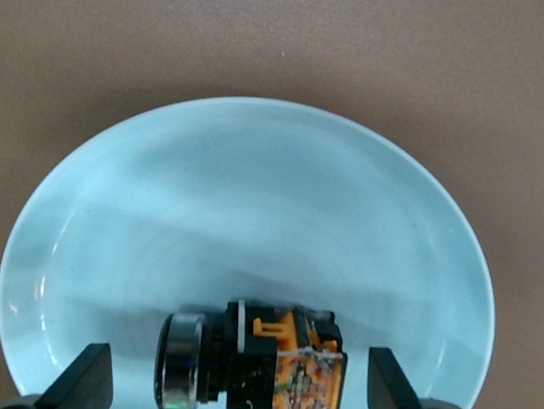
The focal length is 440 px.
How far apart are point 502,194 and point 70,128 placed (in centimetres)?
16.2

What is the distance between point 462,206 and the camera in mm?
165

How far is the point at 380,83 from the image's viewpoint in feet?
0.497

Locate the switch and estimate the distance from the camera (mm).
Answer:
(253, 372), 152 mm

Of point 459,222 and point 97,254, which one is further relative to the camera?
point 97,254

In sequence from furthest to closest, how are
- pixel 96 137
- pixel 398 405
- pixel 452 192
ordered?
1. pixel 452 192
2. pixel 96 137
3. pixel 398 405

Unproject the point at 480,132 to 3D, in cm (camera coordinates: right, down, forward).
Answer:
(7.5, -2.6, 15.6)

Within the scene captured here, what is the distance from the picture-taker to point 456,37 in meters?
0.146

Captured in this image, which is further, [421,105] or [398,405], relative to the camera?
[421,105]

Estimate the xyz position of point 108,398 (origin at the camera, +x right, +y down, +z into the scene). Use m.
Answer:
(-0.056, 0.066, 0.150)

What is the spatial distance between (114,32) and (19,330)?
118 mm

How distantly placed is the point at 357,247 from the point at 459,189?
0.044 m

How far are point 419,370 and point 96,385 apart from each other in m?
0.124

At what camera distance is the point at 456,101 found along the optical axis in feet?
0.501

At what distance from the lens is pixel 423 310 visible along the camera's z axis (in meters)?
0.173

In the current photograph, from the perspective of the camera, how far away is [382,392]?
0.429 ft

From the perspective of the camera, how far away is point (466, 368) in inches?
6.63

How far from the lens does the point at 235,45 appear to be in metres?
0.148
